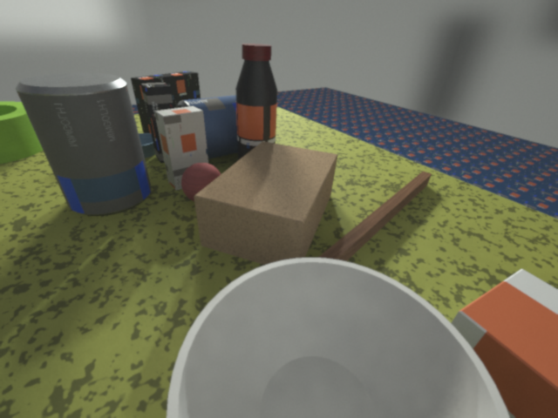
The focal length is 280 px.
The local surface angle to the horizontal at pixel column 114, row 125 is 90 degrees.
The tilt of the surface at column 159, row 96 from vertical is 0 degrees.
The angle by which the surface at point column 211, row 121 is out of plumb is 31 degrees.
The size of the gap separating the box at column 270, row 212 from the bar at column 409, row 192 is 0.8 centimeters.
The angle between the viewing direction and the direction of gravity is 56 degrees.
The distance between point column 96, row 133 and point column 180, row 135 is 7.5 centimeters.
